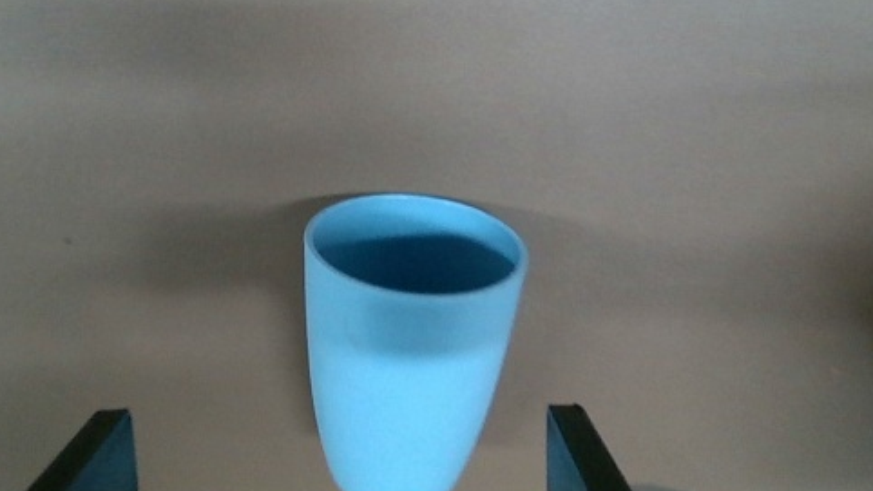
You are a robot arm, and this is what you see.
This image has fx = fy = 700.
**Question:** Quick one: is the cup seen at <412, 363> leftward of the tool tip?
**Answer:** no

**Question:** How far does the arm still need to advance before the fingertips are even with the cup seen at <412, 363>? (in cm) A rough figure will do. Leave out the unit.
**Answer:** 7

